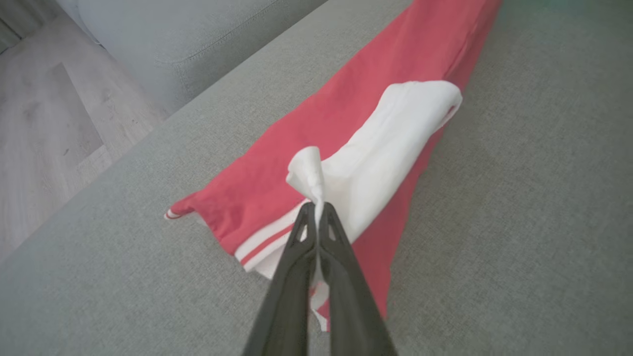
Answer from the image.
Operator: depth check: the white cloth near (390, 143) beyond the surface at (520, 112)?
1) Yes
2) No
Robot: 2
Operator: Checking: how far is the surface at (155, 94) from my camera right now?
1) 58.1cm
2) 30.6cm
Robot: 1
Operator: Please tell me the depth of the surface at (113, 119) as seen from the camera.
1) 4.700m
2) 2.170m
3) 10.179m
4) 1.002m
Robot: 4
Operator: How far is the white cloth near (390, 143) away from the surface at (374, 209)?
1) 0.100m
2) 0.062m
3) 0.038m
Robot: 3
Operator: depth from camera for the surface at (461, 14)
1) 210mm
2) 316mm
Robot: 1
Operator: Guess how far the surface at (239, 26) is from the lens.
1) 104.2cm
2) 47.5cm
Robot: 2
